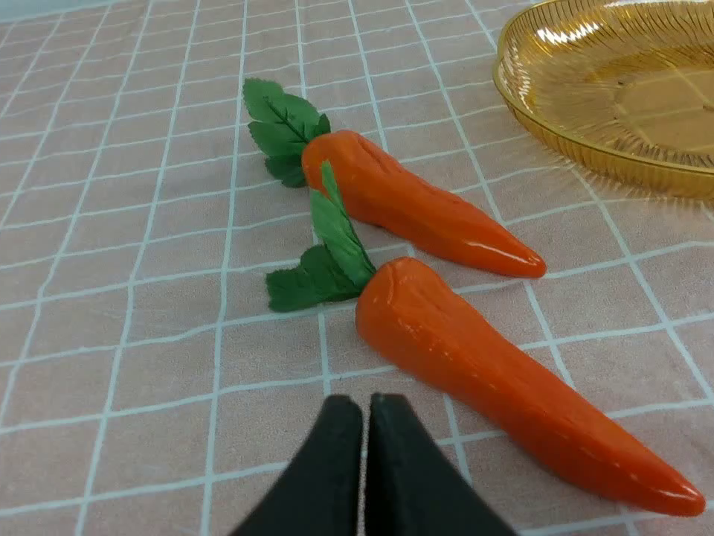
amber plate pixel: (x=540, y=96)
